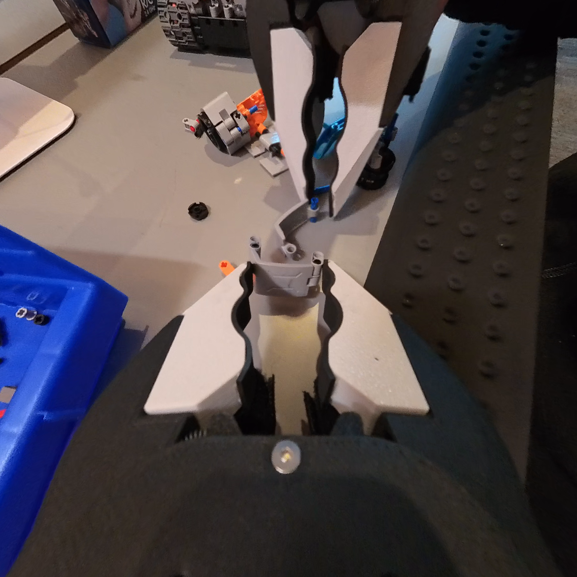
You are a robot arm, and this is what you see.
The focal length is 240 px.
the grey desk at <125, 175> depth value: 23 centimetres.
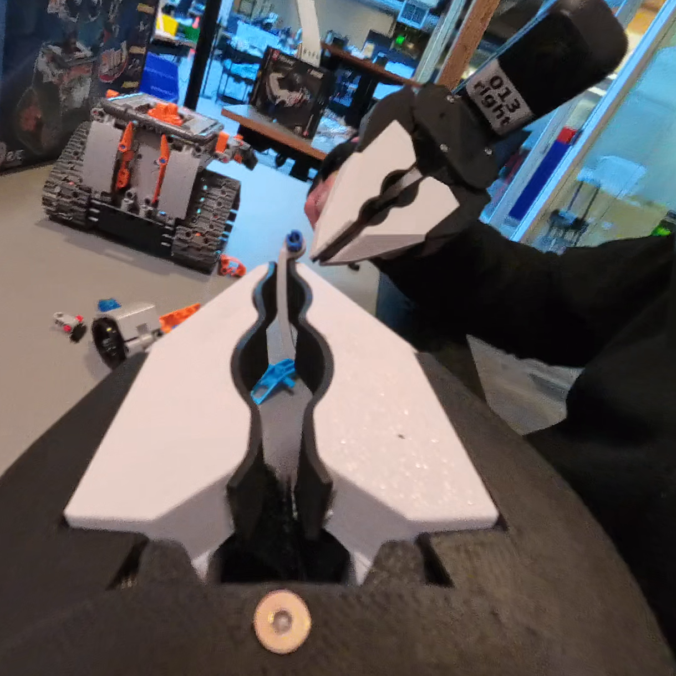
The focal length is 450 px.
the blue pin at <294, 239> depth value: 14 centimetres.
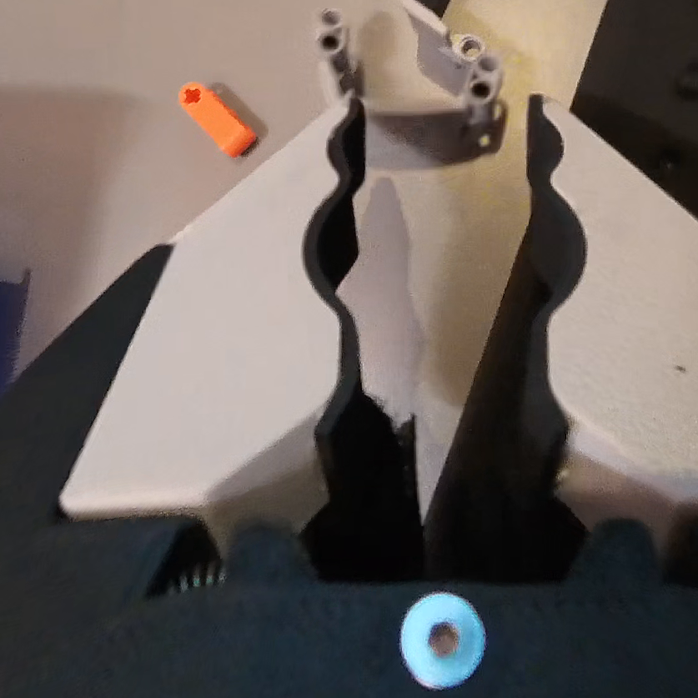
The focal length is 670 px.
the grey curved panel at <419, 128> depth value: 17 centimetres.
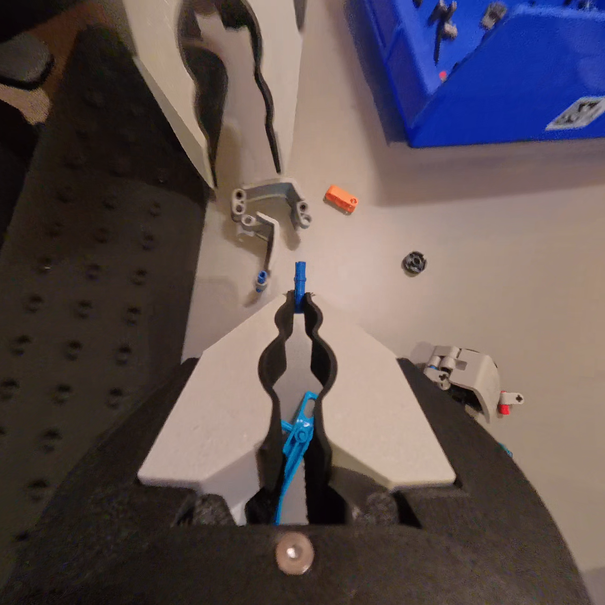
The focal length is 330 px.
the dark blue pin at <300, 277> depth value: 15 centimetres.
